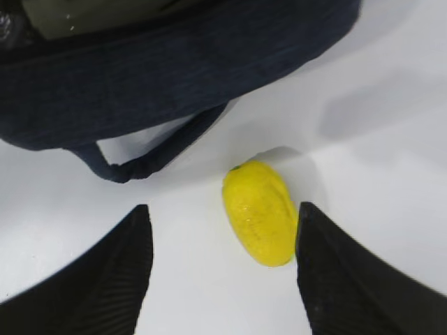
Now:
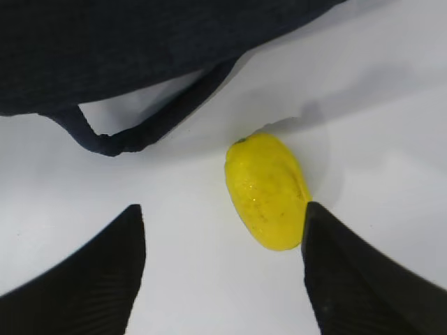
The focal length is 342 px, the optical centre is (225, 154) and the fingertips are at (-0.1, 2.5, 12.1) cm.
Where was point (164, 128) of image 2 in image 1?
[167, 157]
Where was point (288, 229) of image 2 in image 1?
[279, 246]
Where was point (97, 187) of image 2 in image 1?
[107, 212]
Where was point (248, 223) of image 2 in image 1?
[243, 242]
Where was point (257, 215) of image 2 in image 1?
[251, 234]
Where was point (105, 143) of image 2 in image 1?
[116, 172]
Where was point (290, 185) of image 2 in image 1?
[280, 206]
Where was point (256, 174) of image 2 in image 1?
[249, 197]
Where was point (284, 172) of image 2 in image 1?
[275, 194]
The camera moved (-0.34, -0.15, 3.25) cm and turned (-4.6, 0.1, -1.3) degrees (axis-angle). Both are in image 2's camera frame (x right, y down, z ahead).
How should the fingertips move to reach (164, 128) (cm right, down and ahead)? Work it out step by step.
Same point in image 1: (167, 157)
Lens distortion: small
Without the rotation = (167, 157) rotated by (4.6, -0.1, 1.3) degrees = (166, 128)
Disparity in x = 166 - 164 = 2 px, too small to triangulate
Depth ≈ 22.5 cm
Right of the camera = (x - centre x) * depth / focal length = (164 - 225) * 22.5 / 342 = -4.0 cm
Down from the camera = (y - centre y) * depth / focal length = (128 - 154) * 22.5 / 342 = -1.7 cm
From the fingertips = (right, down, depth) - fingertips = (-4.0, -1.7, 22.5) - (-0.1, 2.5, 12.1) = (-3.9, -4.2, 10.4) cm
Between the fingers? no
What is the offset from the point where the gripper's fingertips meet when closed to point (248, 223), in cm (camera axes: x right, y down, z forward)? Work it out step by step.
Same point in image 1: (243, 242)
Lens distortion: small, but the shift is too small to rely on once the turn is undone
Depth ≈ 19.5 cm
Right of the camera = (x - centre x) * depth / focal length = (248 - 225) * 19.5 / 342 = 1.3 cm
Down from the camera = (y - centre y) * depth / focal length = (223 - 154) * 19.5 / 342 = 3.9 cm
From the fingertips = (right, down, depth) - fingertips = (1.3, 3.9, 19.5) - (-0.1, 2.5, 12.1) = (1.4, 1.4, 7.4) cm
Between the fingers? no
